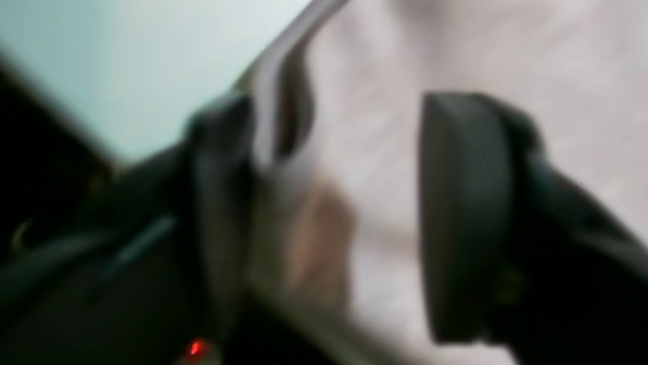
<question>Where along the depth axis is point x=155, y=137, counting from the camera in inches? No need to be exact. Spell it out.</question>
<answer>Five inches.</answer>
<question>what is distance of point x=287, y=7 to the camera
Measure in inches. No need to be exact. Spell it out.</question>
<answer>Six inches.</answer>
<question>how far away is point x=342, y=10 from the camera in this shot
Measure in inches. No need to be exact. Spell it out.</question>
<answer>Six inches.</answer>
<question>Range to point x=85, y=12 in inches? No need to be exact. Spell it out.</question>
<answer>Five inches.</answer>
<question>Now find how far point x=164, y=12 is from point x=155, y=137. Measure in inches. No need to be exact. Spell it out.</question>
<answer>One inch.</answer>
